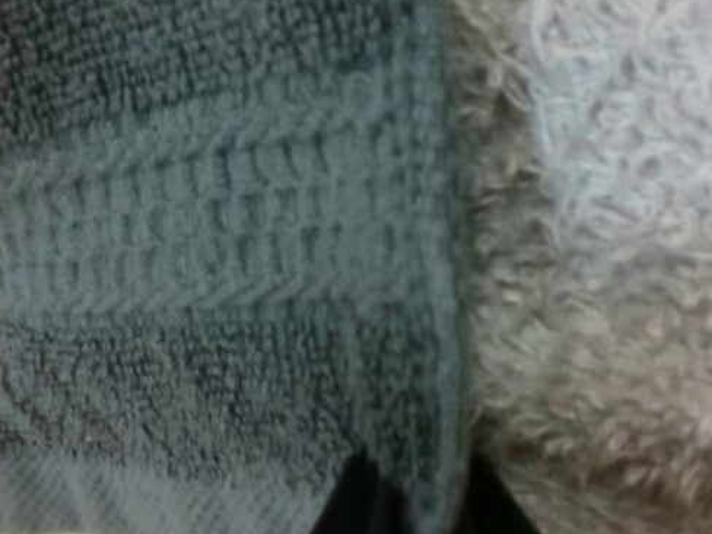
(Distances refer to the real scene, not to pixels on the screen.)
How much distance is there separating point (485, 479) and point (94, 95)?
8.0 centimetres

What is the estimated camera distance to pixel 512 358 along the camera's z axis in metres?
0.10

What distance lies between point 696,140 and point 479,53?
0.084 ft

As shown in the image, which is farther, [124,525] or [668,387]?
[124,525]

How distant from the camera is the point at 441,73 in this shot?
0.10 metres

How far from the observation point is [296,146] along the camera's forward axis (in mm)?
112

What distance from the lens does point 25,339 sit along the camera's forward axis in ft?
0.52

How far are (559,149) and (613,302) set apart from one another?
0.057 ft

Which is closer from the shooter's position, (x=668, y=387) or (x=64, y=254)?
(x=668, y=387)

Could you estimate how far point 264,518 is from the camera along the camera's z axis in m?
0.14

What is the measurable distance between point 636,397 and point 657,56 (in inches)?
1.41

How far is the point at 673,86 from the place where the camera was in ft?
0.28

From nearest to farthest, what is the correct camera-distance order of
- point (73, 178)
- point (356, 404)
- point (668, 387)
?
1. point (668, 387)
2. point (356, 404)
3. point (73, 178)

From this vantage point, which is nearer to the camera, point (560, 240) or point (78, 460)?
point (560, 240)

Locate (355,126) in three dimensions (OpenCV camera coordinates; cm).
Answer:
(0.0, -1.7, 10.6)

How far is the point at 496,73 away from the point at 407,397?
0.04 meters

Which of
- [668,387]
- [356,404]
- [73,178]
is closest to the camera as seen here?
[668,387]

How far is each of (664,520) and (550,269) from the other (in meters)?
0.03

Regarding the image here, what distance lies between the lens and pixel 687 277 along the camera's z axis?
0.291 ft

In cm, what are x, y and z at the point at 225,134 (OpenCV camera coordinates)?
(-1.7, -1.7, 11.8)

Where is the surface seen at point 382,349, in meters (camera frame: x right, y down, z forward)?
(0.003, 0.010, 0.109)

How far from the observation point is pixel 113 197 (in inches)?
5.32

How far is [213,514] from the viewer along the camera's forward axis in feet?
0.48
